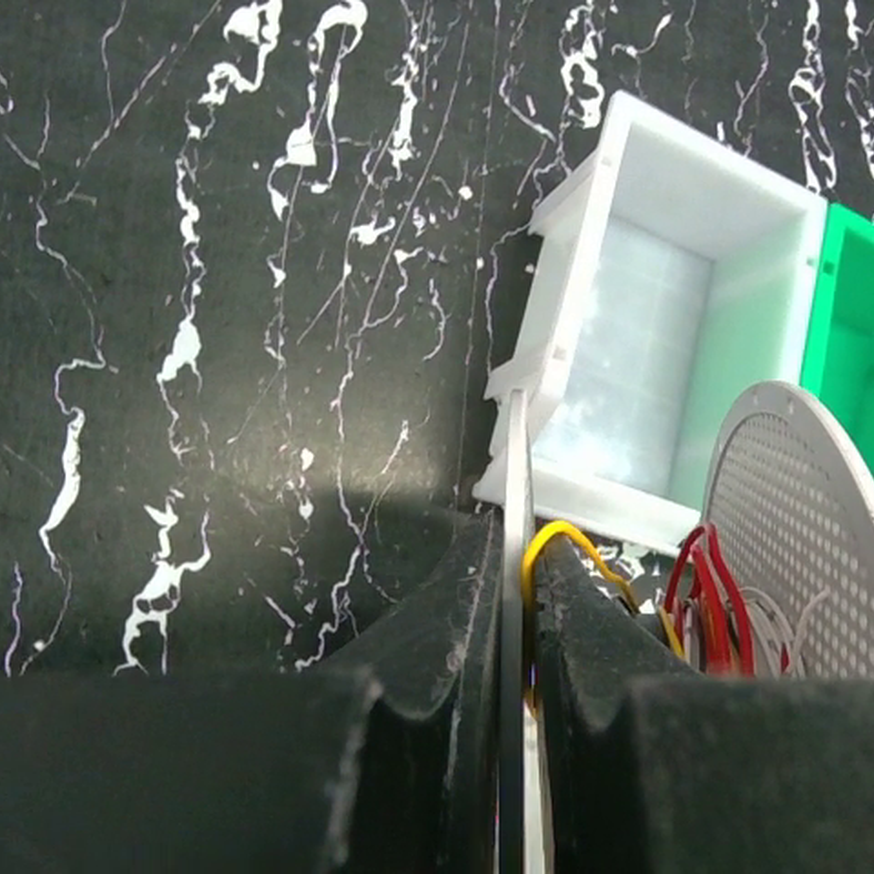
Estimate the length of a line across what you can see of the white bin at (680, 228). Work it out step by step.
Actual size ≈ 18.6 cm
Edge pixels: (548, 516), (740, 157)
Size in the image = √((740 - 548)² + (516 - 157)²) = 407 px
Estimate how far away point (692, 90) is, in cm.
45.5
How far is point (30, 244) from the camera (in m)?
0.313
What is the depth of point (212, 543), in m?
0.327
